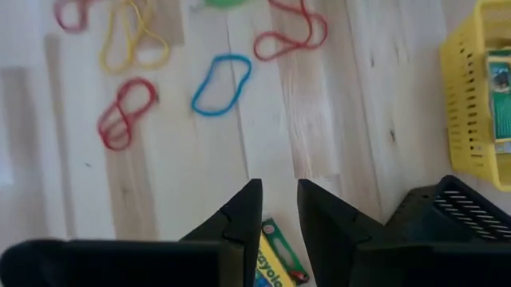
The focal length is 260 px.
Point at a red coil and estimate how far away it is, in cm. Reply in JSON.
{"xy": [116, 139], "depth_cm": 24.7}
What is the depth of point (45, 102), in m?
0.247
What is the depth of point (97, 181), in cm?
24.5
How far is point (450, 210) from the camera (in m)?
0.238
